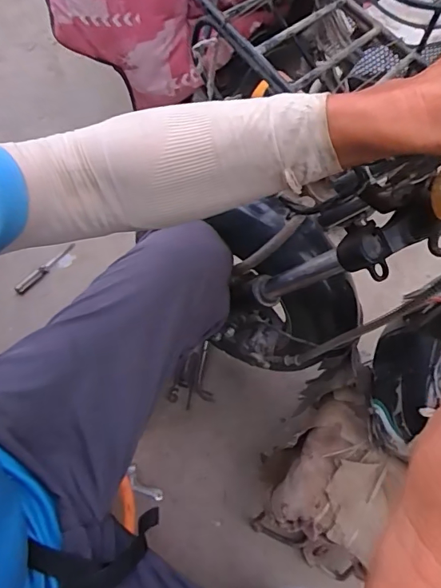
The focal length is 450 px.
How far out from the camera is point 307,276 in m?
0.500

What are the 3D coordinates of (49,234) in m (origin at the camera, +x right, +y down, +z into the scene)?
(-0.130, -0.045, 0.340)

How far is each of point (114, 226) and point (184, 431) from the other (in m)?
0.641

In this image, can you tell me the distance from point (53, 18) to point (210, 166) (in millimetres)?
806

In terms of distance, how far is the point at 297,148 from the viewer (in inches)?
11.30

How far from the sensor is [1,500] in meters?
0.466

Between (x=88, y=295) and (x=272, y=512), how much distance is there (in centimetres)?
42.5

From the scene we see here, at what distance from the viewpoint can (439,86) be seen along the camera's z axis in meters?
0.253

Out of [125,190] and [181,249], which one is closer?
[125,190]

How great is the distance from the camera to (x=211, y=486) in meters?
0.866

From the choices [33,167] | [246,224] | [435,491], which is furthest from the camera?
[246,224]

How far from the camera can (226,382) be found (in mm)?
961

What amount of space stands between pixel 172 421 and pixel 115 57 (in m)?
0.786

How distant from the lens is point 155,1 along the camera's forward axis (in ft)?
2.851

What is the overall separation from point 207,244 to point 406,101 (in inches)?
12.78

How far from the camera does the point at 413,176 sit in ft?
1.297

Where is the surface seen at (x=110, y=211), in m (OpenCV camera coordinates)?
(-0.085, -0.064, 0.345)

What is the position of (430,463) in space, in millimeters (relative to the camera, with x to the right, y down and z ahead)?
(80, 64, 169)

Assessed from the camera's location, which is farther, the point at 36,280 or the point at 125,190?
the point at 36,280

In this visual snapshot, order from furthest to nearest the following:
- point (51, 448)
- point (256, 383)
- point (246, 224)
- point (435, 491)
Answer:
1. point (256, 383)
2. point (246, 224)
3. point (51, 448)
4. point (435, 491)

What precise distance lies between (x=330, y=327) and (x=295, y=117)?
0.393 metres

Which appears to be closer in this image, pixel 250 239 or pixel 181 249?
pixel 181 249

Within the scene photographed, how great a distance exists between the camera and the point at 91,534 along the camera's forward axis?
0.483 metres
